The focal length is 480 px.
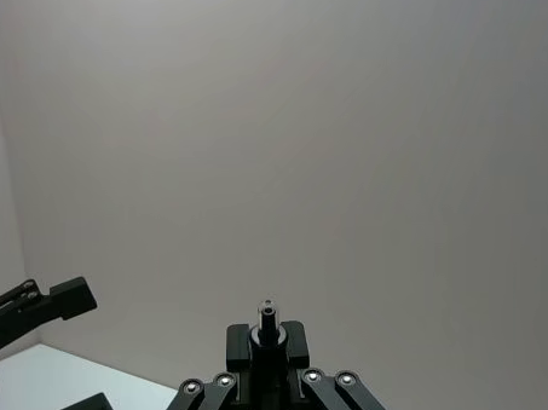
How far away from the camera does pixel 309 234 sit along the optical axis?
54.6 centimetres

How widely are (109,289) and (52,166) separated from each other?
0.789 feet

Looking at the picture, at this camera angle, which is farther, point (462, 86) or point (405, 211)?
point (405, 211)

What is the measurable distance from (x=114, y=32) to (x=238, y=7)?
22.8cm

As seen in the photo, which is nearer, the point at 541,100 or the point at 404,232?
the point at 541,100

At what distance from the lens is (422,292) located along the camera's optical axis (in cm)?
48.5

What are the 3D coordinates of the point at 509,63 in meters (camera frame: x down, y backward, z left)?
(-0.118, -0.401, -0.197)

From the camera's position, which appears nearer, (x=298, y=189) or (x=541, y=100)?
(x=541, y=100)

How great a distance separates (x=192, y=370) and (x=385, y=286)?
1.145ft

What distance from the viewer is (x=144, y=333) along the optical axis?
0.76 metres

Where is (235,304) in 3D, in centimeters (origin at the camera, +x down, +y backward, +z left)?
(13.2, -63.4, 5.2)

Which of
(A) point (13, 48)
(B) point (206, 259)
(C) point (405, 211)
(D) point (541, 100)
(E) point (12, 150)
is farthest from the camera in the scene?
(E) point (12, 150)

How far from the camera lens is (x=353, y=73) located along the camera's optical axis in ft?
1.56

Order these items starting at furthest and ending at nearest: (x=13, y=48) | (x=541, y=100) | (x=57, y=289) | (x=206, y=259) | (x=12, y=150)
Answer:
1. (x=12, y=150)
2. (x=13, y=48)
3. (x=206, y=259)
4. (x=541, y=100)
5. (x=57, y=289)

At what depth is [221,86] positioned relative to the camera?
0.57 meters

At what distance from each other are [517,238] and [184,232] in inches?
16.24

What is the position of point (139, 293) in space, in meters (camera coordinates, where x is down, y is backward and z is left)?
(0.139, -0.747, 0.212)

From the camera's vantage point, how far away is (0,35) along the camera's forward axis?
834 millimetres

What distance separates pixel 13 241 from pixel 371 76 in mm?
800

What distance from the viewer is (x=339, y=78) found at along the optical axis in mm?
487

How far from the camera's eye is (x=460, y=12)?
41.3cm

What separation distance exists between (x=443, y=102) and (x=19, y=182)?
0.79 meters

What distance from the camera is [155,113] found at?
2.131ft
